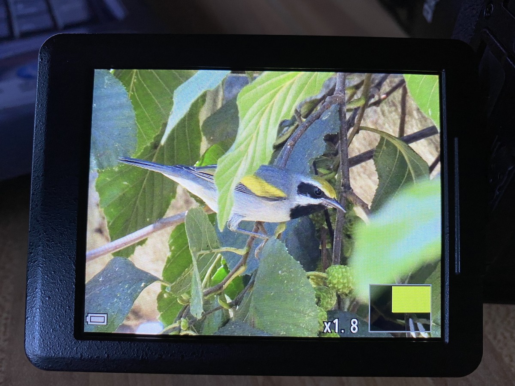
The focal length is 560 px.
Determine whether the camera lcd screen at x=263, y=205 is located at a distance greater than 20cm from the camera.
No

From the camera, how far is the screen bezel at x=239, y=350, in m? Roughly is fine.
About 0.10m.

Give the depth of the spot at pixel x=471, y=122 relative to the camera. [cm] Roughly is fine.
Somewhere near 10cm.

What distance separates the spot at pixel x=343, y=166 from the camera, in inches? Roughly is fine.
About 4in from the camera.

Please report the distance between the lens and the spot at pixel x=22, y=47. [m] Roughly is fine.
The camera is 0.12m from the spot at pixel x=22, y=47.

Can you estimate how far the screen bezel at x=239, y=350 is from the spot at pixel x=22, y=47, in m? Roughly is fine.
0.08m or so.

